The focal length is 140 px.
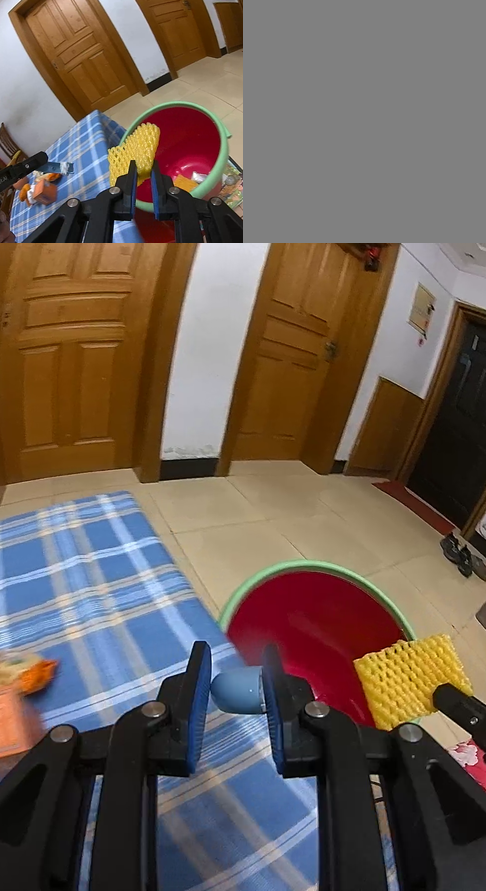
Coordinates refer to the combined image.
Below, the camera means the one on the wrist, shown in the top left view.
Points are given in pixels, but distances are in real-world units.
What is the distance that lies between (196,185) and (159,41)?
1.57 m

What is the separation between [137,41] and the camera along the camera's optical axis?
135.9 centimetres

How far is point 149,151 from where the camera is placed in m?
0.12

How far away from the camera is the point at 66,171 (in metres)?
0.19

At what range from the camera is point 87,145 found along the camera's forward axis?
35.4 cm

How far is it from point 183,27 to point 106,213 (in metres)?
2.20

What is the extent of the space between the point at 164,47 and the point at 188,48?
55.0 centimetres

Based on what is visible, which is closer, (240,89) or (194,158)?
(194,158)

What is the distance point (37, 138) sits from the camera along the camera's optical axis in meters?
1.69

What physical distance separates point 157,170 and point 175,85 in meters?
1.63

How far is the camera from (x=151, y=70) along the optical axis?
1556mm

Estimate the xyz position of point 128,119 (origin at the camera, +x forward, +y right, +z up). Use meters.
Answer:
(1.465, 0.079, 0.020)

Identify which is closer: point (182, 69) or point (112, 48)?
point (112, 48)

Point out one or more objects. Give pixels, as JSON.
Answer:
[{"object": "yellow foam net", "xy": [135, 148]}]

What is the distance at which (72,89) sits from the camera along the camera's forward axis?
1.74 m

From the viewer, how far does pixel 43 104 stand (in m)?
1.51

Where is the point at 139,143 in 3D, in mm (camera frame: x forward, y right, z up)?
(137, 18, -22)

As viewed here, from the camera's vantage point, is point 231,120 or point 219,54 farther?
point 219,54
